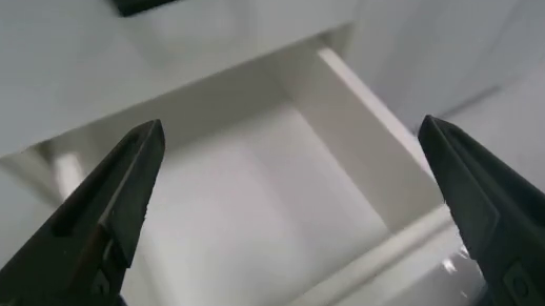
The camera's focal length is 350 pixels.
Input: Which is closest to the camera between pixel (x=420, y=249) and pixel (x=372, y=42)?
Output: pixel (x=420, y=249)
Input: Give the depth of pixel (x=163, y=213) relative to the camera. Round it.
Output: 44 cm
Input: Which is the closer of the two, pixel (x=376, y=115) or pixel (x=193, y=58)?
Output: pixel (x=193, y=58)
